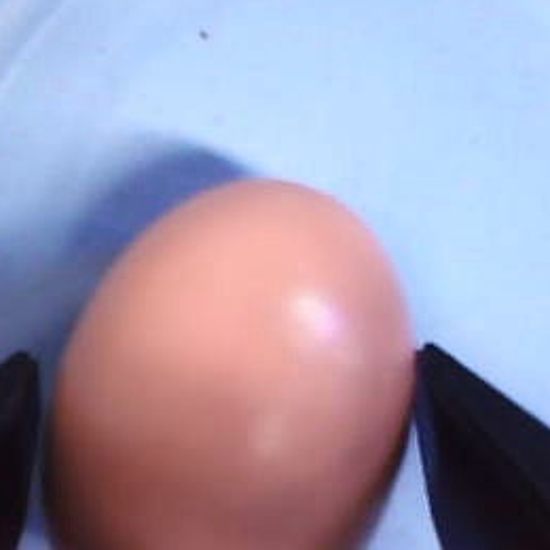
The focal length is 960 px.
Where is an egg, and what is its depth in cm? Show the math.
Location: (229, 409)
Opposite edges: (49, 415), (409, 415)
Size in pixels = 409 - 49 = 360 px
True size ≈ 4.3 cm
Distance from the camera = focal length · true size / size in pixels = 960 · 4.3 / 360 = 11.5 cm
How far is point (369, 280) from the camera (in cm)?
11.9
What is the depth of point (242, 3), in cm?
15.7
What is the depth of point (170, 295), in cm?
11.3
